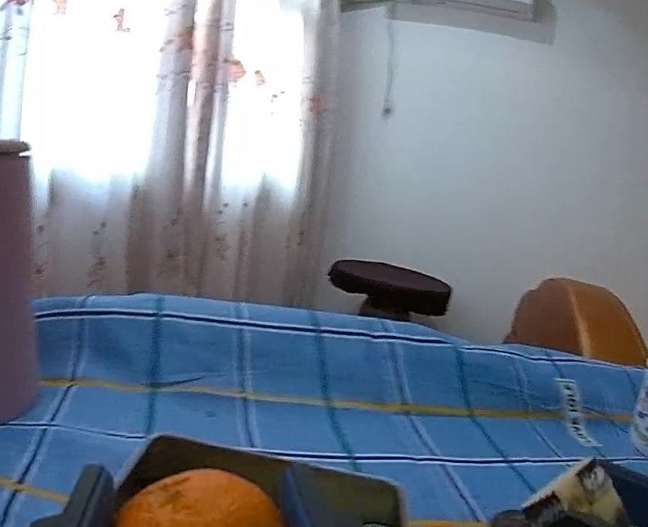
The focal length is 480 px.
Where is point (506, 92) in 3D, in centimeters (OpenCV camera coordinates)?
(106.2, -97.5, 243.9)

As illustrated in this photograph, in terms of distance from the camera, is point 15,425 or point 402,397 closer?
point 15,425

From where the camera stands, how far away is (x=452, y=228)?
2.610m

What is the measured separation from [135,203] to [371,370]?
1126 mm

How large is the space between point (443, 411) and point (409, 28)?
262.7 centimetres

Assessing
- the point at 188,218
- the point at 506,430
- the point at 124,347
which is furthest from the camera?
the point at 188,218

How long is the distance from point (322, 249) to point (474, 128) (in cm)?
113.8

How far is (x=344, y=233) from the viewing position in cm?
276.5

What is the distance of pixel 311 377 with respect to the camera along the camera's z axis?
1.440ft

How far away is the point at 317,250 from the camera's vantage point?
2659mm

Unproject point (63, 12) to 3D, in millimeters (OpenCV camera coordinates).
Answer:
(-568, -650, 933)

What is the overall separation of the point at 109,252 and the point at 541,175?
2.222 m

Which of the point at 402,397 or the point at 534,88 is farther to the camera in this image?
the point at 534,88

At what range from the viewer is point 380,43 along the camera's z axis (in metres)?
2.613

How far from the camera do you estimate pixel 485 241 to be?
8.406ft

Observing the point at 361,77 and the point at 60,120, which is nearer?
the point at 60,120

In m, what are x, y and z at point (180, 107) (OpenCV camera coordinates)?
(-0.405, -0.485, 1.357)

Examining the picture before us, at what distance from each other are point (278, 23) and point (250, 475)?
2119mm

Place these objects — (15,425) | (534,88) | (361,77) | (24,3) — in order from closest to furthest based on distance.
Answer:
1. (15,425)
2. (24,3)
3. (534,88)
4. (361,77)

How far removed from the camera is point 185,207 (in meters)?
1.472

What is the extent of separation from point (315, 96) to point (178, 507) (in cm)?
251.1

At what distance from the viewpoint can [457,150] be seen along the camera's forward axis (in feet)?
8.421

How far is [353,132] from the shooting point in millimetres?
2715
